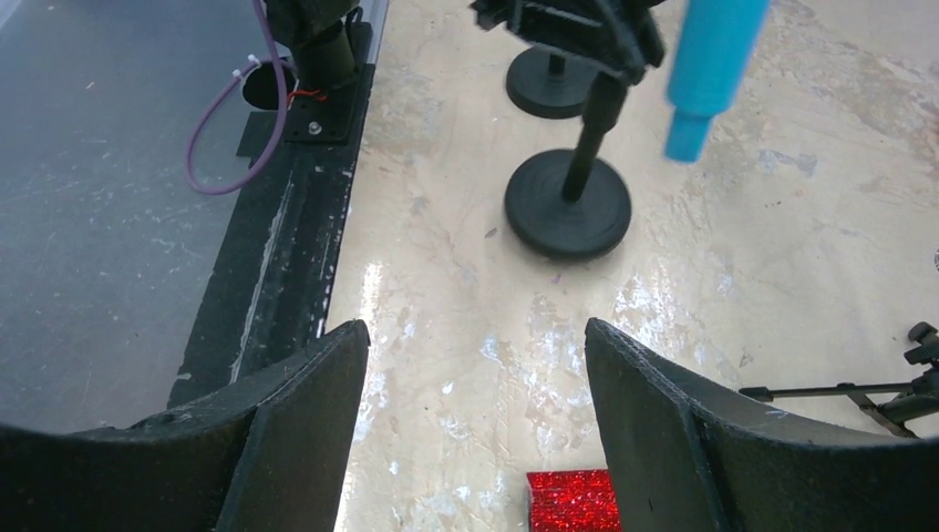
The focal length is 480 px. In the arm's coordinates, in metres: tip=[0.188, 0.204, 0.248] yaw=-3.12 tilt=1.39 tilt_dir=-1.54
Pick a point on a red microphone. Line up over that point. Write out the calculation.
Red microphone: pixel (569, 498)
Where the gripper would land: (486, 487)
Error right in the picture ≈ 0.055 m
Error up in the picture ≈ -0.012 m
Picture right, in the arm's axes = (cos(yaw), sin(yaw)) = (cos(-3.12), sin(-3.12)) = (-1.000, -0.022)
Picture up, in the arm's axes = (-sin(yaw), cos(yaw)) = (0.022, -1.000)
Move = error right · picture right + error up · picture up = 0.055 · (-1.000, -0.022) + (-0.012) · (0.022, -1.000) = (-0.055, 0.011) m
Target = tip + move = (0.188, 0.204) + (-0.055, 0.011) = (0.133, 0.215) m
Length of the move = √((-0.055)² + 0.011²) = 0.056 m
Lined up before moving (within 0.02 m)? 0.056 ≥ 0.02, so no
